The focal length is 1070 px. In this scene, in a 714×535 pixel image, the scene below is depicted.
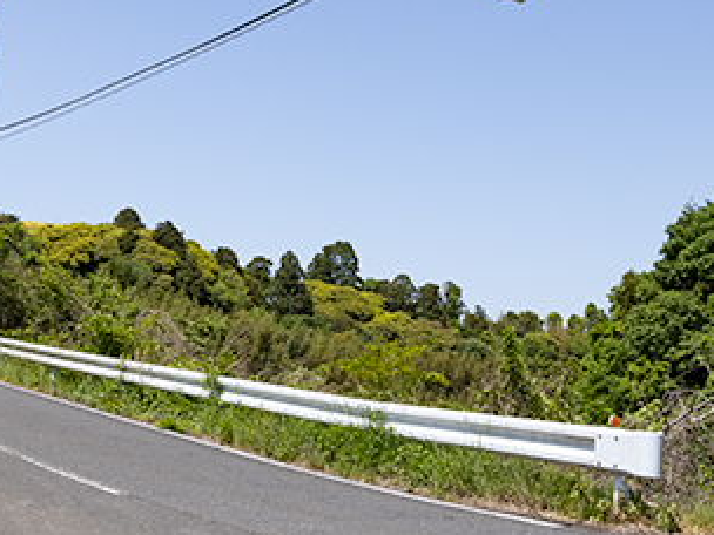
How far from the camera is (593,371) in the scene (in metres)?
69.4

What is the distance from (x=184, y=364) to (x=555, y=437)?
900cm

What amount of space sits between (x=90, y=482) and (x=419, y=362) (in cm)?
653

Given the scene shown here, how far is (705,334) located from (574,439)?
5569cm

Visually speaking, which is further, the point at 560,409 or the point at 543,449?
the point at 560,409

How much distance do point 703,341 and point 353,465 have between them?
2094 inches

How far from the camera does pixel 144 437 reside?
13617 millimetres

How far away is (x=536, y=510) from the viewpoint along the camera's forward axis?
31.2ft

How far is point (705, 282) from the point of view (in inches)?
2645

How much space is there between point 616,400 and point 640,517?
56.5 m

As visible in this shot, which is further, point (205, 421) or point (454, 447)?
point (205, 421)

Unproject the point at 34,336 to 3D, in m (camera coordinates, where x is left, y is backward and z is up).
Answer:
(7.28, -24.64, -1.54)

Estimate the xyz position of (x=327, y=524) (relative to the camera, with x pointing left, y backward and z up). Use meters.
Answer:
(0.21, -8.17, -1.93)

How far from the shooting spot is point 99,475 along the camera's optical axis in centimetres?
1033

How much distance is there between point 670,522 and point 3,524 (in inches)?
205

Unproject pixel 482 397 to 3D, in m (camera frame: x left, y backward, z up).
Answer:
(-1.58, -13.35, -1.61)

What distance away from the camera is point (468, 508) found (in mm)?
9443

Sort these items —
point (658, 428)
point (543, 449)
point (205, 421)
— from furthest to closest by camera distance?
point (205, 421), point (658, 428), point (543, 449)

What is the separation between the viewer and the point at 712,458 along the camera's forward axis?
12421mm

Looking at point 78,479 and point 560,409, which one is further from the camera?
point 560,409

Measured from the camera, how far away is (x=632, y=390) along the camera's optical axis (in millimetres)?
61732

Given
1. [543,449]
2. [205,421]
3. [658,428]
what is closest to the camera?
[543,449]

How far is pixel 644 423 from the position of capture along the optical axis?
1135cm
